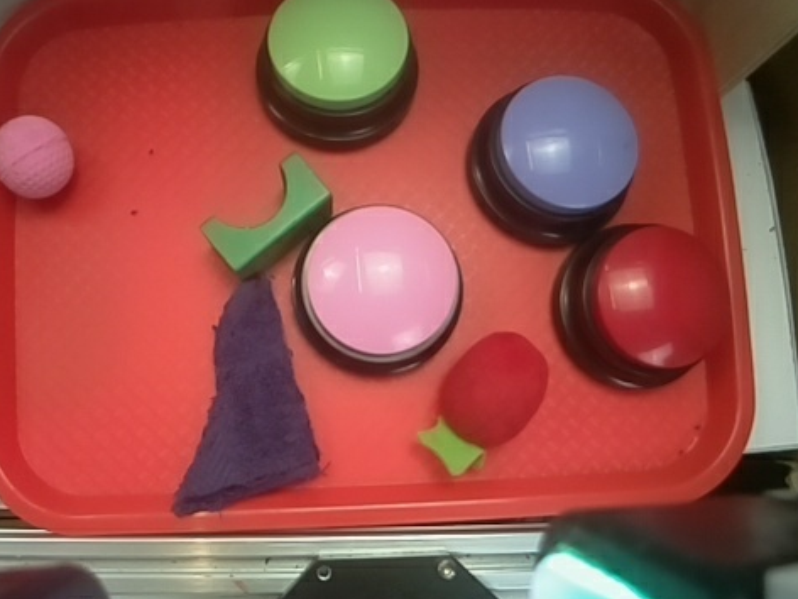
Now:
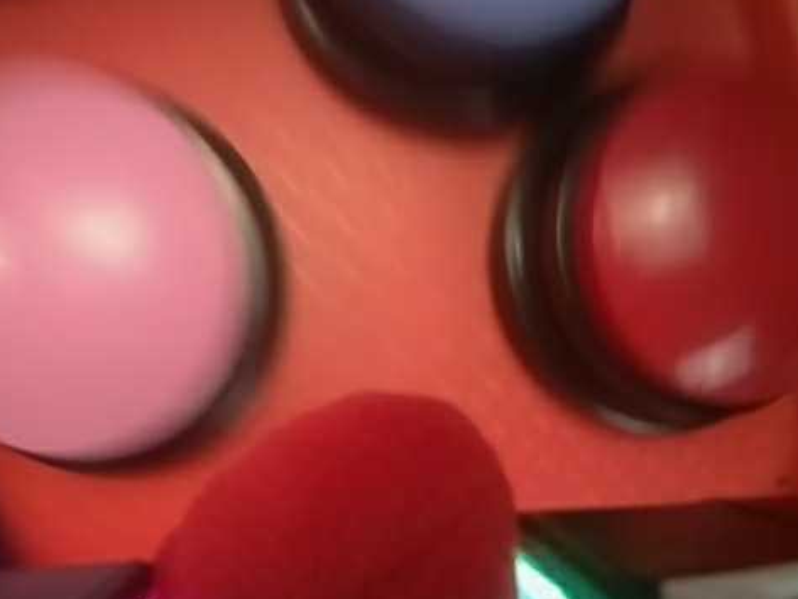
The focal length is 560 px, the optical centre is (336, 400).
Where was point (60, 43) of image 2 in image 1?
[369, 189]
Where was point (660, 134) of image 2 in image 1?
[625, 255]
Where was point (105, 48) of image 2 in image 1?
[389, 194]
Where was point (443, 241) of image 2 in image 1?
[530, 291]
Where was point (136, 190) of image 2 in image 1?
[424, 262]
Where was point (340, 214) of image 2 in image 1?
[486, 276]
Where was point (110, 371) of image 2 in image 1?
[407, 329]
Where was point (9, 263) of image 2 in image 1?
[373, 284]
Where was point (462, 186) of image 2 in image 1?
[540, 268]
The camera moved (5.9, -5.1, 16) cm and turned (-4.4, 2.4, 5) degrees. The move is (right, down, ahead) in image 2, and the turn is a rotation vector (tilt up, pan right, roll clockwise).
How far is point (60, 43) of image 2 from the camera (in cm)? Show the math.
Match in image 1: (369, 189)
Lens distortion: too large to triangulate
Depth by eye ≈ 12.3 cm
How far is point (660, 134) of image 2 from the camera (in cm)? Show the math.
Match in image 1: (625, 255)
Lens distortion: too large to triangulate
Depth by eye ≈ 10.3 cm
